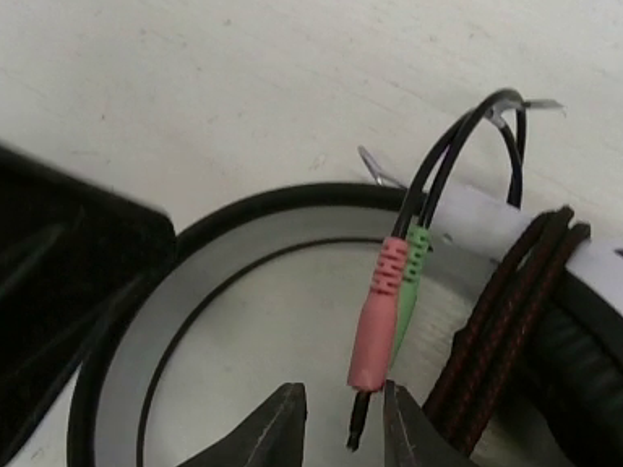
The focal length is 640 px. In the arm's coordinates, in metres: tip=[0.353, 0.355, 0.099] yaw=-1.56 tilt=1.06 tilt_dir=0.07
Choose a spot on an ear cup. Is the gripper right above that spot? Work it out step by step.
Ear cup: at (604, 425)
Spot straight below the gripper: (372, 414)
Gap right in the image ≈ 0.057 m
Gap up in the image ≈ -0.006 m
Image right, in the arm's axes = (cos(yaw), sin(yaw)) = (cos(-1.56), sin(-1.56)) = (0.011, -1.000)
Image up, in the arm's axes = (-sin(yaw), cos(yaw)) = (1.000, 0.011)
Move = gap right × image right + gap up × image up = 0.057 × (0.011, -1.000) + (-0.006) × (1.000, 0.011) = (-0.005, -0.057) m
New position = tip + move = (0.353, 0.355) + (-0.005, -0.057) = (0.348, 0.298) m
Length of the move = √((-0.005)² + (-0.057)²) = 0.057 m
Lined up (within 0.02 m)? 0.057 ≥ 0.02, so no
